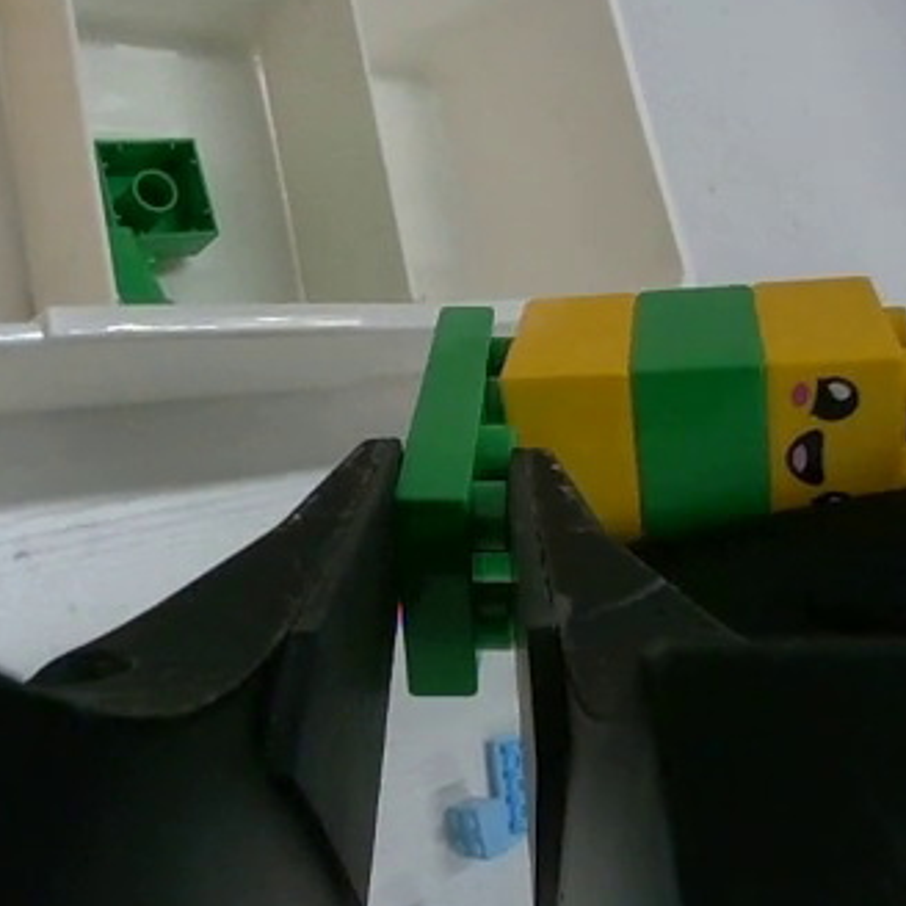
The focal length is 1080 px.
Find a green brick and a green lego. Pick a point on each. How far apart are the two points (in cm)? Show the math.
Green brick: pixel (694, 338), depth ≈ 16.3 cm
Green lego: pixel (156, 186), depth ≈ 31.9 cm
Gap in the image plane ≈ 14.1 cm
Depth gap = 31.9 - 16.3 = 15.6 cm
Straight-line distance = √(gap in the image plane² + depth gap²) = √(14.1² + 15.6²) = 21.0 cm
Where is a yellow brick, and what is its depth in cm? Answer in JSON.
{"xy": [830, 338], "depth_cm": 15.8}
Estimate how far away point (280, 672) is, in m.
0.074
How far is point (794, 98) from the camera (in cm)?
58.9
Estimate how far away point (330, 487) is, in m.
0.125
